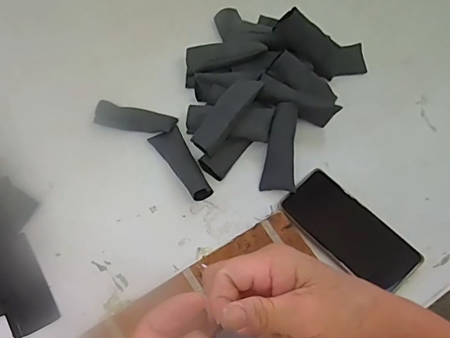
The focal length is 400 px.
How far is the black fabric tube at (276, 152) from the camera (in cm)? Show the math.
Opposite edges: (281, 102), (277, 190)
Actual size parallel to the image plane ≈ 10.8 cm
Size in pixels = sqrt((281 - 277)^2 + (190 - 102)^2) = 88 px
Depth = focal length * actual size / size in pixels = 400 * 10.8 / 88 = 49.1 cm
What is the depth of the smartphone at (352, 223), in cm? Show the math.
Opposite edges: (296, 188), (405, 279)
Actual size parallel to the image plane ≈ 16.8 cm
Size in pixels = sqrt((405 - 296)^2 + (279 - 188)^2) = 142 px
Depth = focal length * actual size / size in pixels = 400 * 16.8 / 142 = 47.3 cm
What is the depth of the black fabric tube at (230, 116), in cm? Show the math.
Opposite edges: (257, 80), (204, 153)
Actual size parallel to the image plane ≈ 10.8 cm
Size in pixels = sqrt((257 - 204)^2 + (153 - 80)^2) = 90 px
Depth = focal length * actual size / size in pixels = 400 * 10.8 / 90 = 48.0 cm
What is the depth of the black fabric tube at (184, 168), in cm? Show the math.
Opposite edges: (162, 133), (199, 201)
Actual size parallel to the image plane ≈ 9.7 cm
Size in pixels = sqrt((199 - 162)^2 + (201 - 133)^2) = 77 px
Depth = focal length * actual size / size in pixels = 400 * 9.7 / 77 = 50.4 cm
